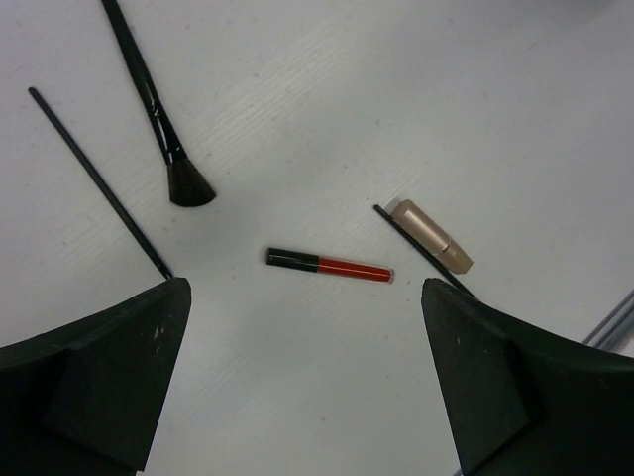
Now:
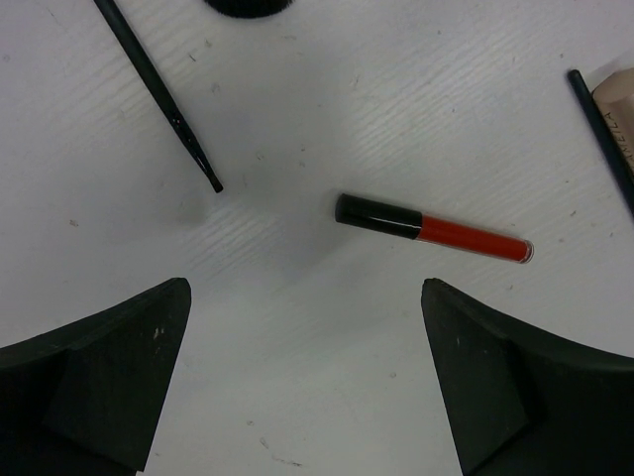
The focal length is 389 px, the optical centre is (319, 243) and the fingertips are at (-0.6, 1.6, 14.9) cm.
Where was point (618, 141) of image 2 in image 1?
[412, 236]
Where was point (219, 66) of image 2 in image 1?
[180, 231]
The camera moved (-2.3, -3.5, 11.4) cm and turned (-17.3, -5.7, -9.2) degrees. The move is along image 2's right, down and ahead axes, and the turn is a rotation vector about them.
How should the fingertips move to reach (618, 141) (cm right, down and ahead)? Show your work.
In image 1: (412, 236)
Lens distortion: small
Without the rotation = (412, 236) rotated by (17.3, 5.7, 9.2) degrees = (470, 132)
Shift in x = 470 − 618 = -148 px
Pixels from centre = 470 − 319 = 151 px
Depth = (focal length × move right − pixels from centre × move ahead) ÷ shift = (389 × (-2.3) − 151 × 11.4) ÷ (-148) = (-894.7 − 1721.4) ÷ (-148) = -2616.1 ÷ (-148) = 17.7 cm
Right of the camera ≈ 13.8 cm
Down from the camera ≈ -4.7 cm
From the fingertips = (right, down, depth) − fingertips = (13.8, -4.7, 17.7) − (-0.6, 1.6, 14.9) = (14.4, -6.3, 2.8) cm
Between the fingers? no
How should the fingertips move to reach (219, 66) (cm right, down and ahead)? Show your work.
In image 1: (180, 231)
Lens distortion: small
Without the rotation = (180, 231) rotated by (17.3, 5.7, 9.2) degrees = (228, 91)
Shift in y = 91 − 66 = 25 px
Pixels from centre = 91 − 243 = -152 px
Depth = (focal length × move down − pixels from centre × move ahead) ÷ shift = (389 × (-3.5) − (-152) × 11.4) ÷ 25 = (-1361.5 − (-1732.8)) ÷ 25 = 371.3 ÷ 25 = 14.9 cm
Right of the camera = (x − centre x) × depth ÷ focal length = (219 − 319) × 14.9 ÷ 389 = -3.8 cm
Down from the camera = (y − centre y) × depth ÷ focal length = (66 − 243) × 14.9 ÷ 389 = -6.8 cm
From the fingertips = (right, down, depth) − fingertips = (-3.8, -6.8, 14.9) − (-0.6, 1.6, 14.9) = (-3.2, -8.4, 0.0) cm
Between the fingers? no
